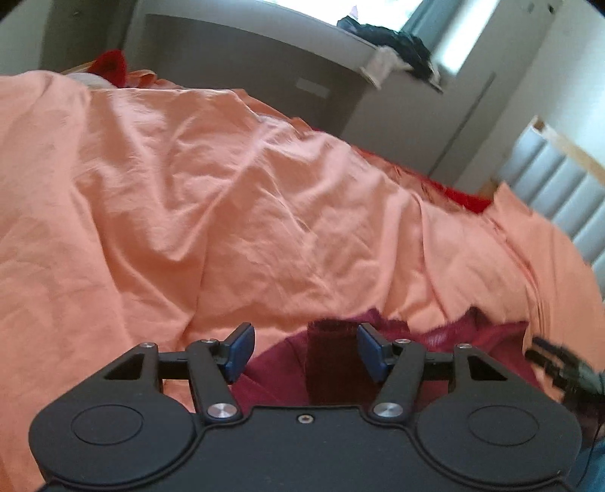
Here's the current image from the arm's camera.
1. How much farther off is the spot at pixel (405, 144) than the spot at pixel (226, 281), in millimeters? Just the number.
1433
2. Do you think the spot at pixel (365, 243) or the spot at pixel (465, 140) is closer to the camera?
spot at pixel (365, 243)
3. How far back from the lens is the spot at pixel (484, 444), in millimeters? Just the number.
44
4. please estimate depth for the spot at pixel (438, 142)
(Unit: millimeters) Just the number.
1706
5. How far is the spot at pixel (150, 193) from where the picture was taken, in millimeters? Just the number.
283
6. Not the pixel distance, the real one: how far is the spot at pixel (226, 281) from the spot at pixel (465, 140), in millimeters? Just the number.
2093
